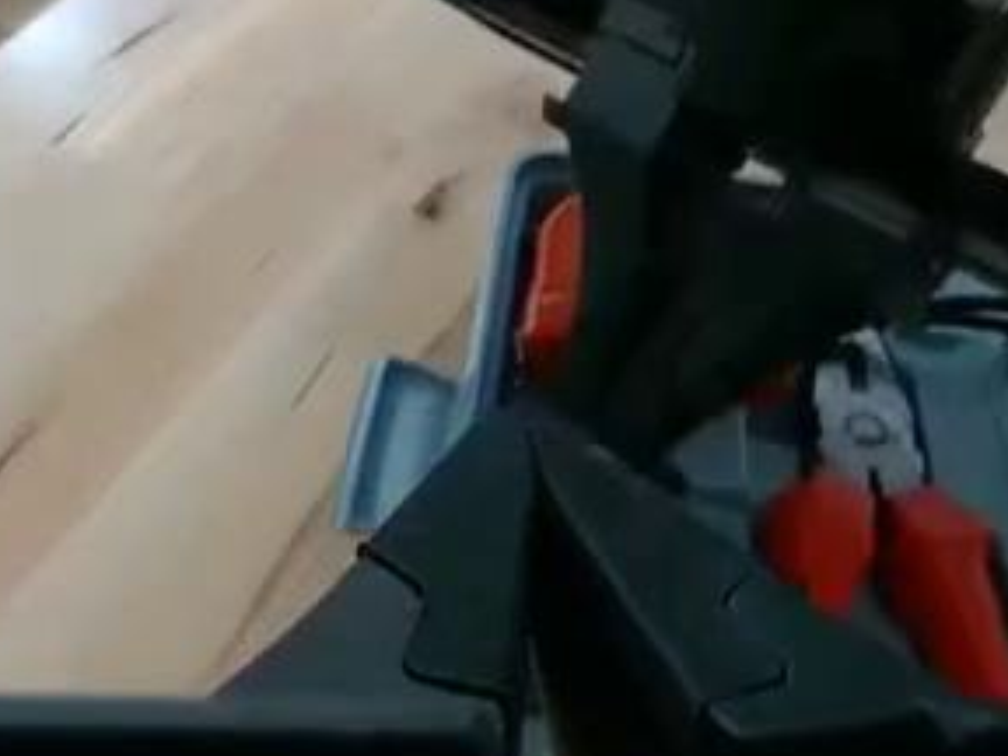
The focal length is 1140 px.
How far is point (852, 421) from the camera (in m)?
0.245
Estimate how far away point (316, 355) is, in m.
0.272
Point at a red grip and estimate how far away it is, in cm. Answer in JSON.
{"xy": [936, 582], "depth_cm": 21.1}
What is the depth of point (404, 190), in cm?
31.4
